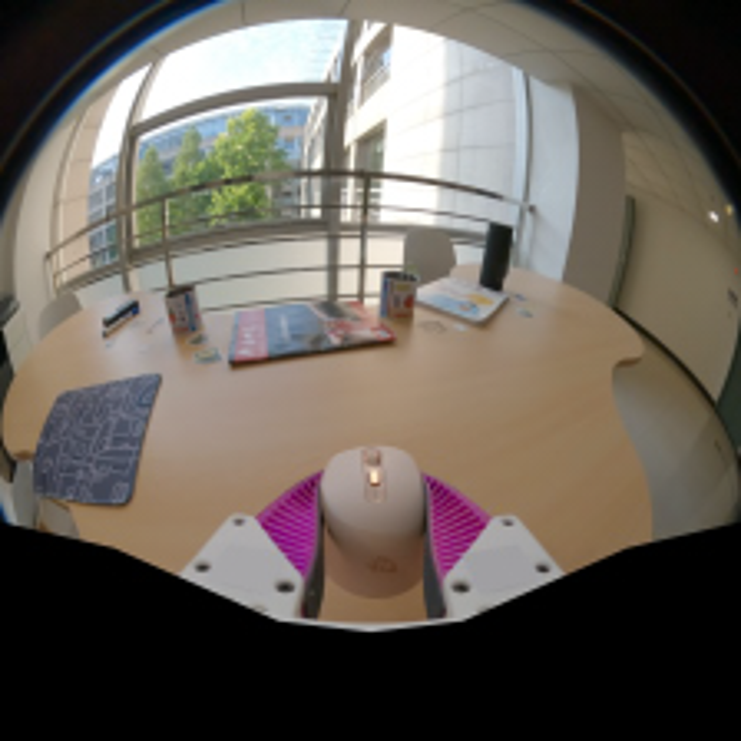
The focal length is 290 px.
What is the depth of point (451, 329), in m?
0.558
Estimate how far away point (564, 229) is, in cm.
159.8
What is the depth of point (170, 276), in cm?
145.9
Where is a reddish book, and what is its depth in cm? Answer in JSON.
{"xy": [282, 329], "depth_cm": 50.9}
